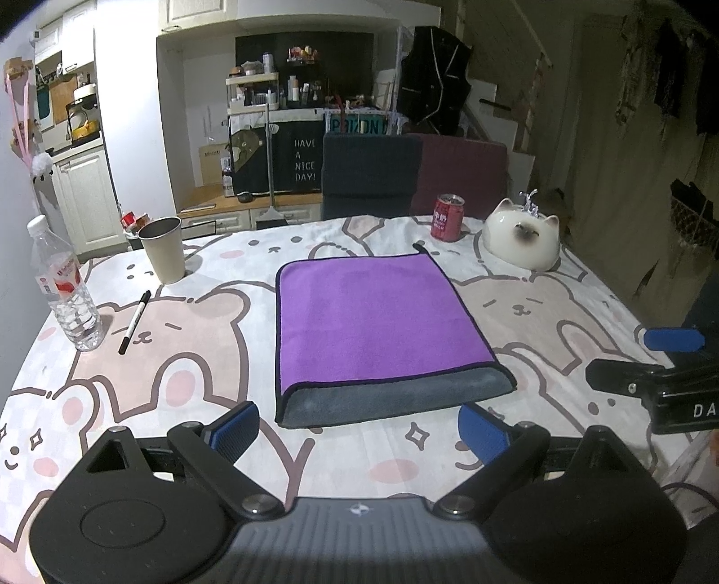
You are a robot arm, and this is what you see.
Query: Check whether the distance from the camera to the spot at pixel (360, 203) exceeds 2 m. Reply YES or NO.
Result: NO
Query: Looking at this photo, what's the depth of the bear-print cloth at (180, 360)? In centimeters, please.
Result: 40.9
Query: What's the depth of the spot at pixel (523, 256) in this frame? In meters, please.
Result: 0.611
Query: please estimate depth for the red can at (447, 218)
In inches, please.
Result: 25.5
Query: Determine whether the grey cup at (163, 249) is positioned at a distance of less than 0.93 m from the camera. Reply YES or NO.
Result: YES
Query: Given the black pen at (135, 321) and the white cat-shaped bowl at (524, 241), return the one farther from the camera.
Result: white cat-shaped bowl
